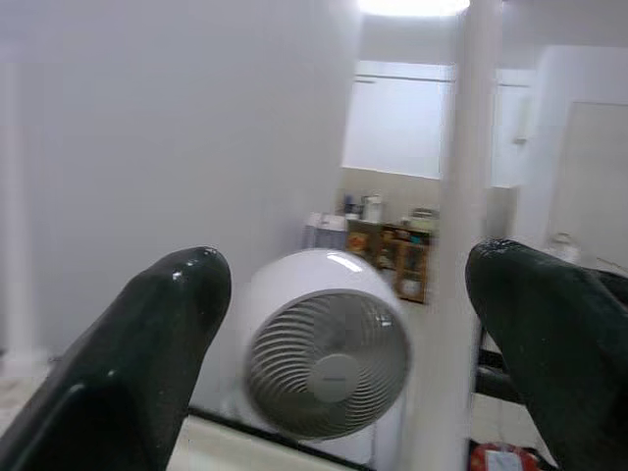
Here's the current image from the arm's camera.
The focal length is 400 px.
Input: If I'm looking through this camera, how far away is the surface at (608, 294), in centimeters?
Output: 6.7 cm
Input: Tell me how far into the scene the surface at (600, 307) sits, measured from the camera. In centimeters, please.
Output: 6.4 cm
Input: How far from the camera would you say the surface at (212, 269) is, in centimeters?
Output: 8.7 cm
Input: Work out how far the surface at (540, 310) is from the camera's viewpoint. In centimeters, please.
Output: 7.3 cm
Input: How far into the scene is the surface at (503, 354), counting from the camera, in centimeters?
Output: 8.7 cm
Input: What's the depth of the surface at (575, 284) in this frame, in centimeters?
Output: 6.9 cm
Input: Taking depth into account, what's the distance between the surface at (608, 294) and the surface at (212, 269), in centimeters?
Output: 7.5 cm
